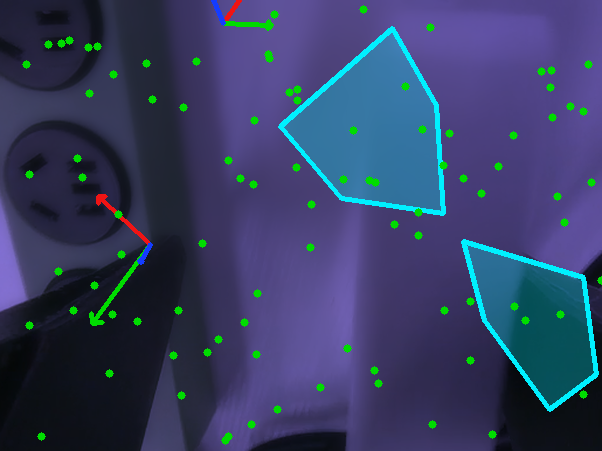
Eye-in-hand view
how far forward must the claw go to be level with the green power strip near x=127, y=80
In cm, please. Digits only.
2.5
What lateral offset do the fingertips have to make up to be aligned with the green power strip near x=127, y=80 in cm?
left 5.2
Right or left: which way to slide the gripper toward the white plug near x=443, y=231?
right
